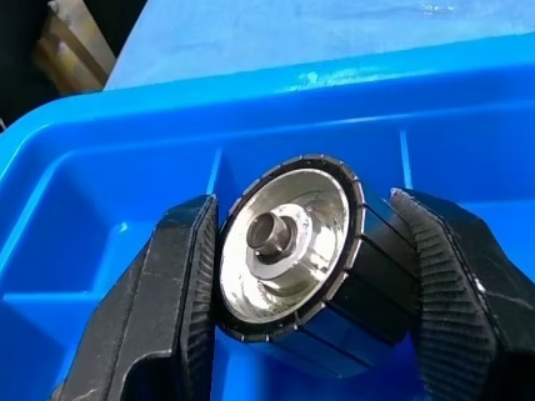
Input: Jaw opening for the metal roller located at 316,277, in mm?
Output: Something like 38 mm.
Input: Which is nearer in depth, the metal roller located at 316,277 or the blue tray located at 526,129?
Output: The metal roller sits closer.
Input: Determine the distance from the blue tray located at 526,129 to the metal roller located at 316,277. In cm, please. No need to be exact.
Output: That's roughly 8 cm.
